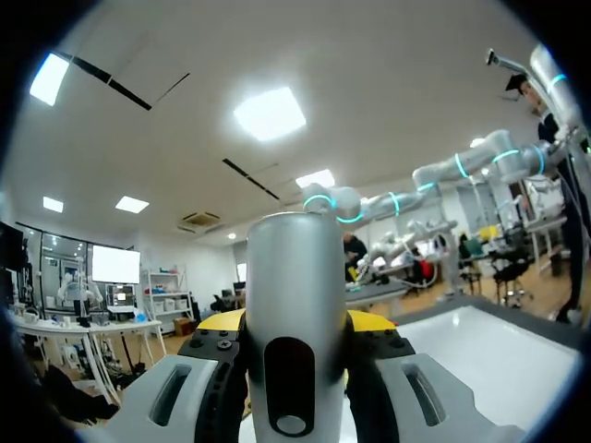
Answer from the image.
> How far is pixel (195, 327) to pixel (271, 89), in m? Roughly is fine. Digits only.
4.78
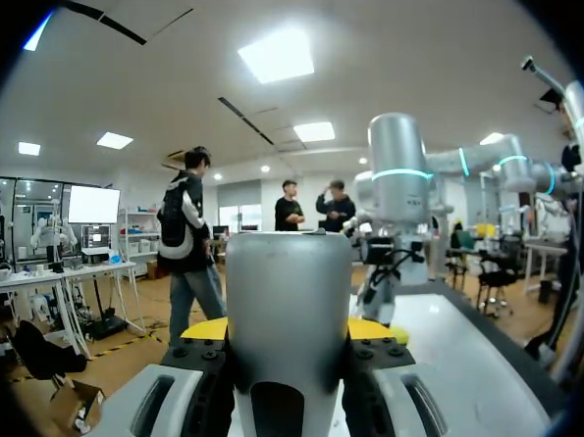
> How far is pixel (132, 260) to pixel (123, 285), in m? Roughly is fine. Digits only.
0.77
